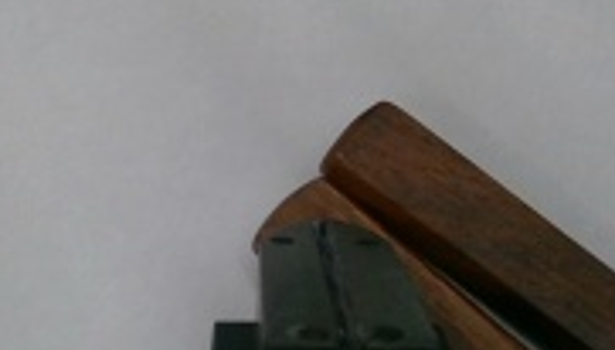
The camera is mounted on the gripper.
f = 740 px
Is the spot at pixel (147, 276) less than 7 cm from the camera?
no

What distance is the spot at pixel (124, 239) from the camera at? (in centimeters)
roughly 12.1 cm

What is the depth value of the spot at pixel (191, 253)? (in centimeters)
roughly 12.0 cm

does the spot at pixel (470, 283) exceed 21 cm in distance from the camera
no

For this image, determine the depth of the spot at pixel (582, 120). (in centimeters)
roughly 13.0 cm

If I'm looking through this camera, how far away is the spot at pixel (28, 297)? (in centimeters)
roughly 11.6 cm

